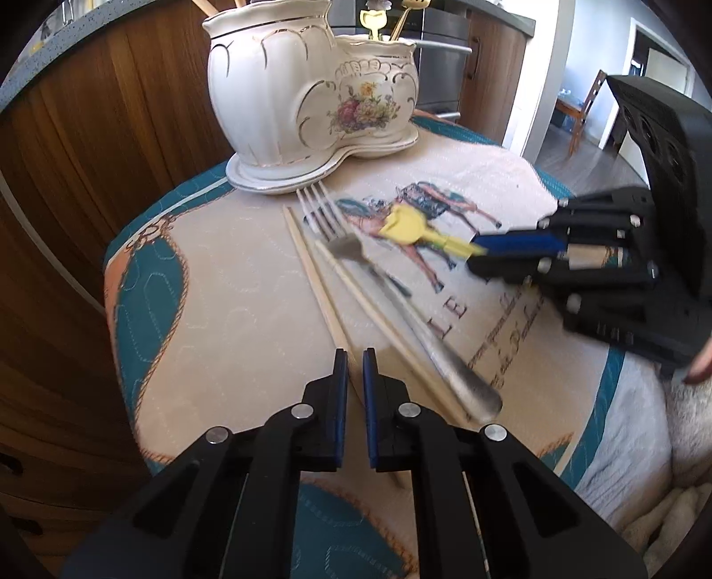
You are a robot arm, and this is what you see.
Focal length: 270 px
| lens-to-spot at column 176, row 356 distance | 13cm |
| camera-to-spot at column 409, row 259 distance | 17cm |
| distance camera to the spot at column 214, row 168 | 23cm |
| depth excess of the spot at column 149, row 164 over the spot at column 489, row 180 | 9cm |
| more distant of the spot at column 337, row 460 / the spot at column 358, row 250 | the spot at column 358, row 250 |
| the spot at column 358, row 250–the spot at column 149, row 164 distance | 40cm |
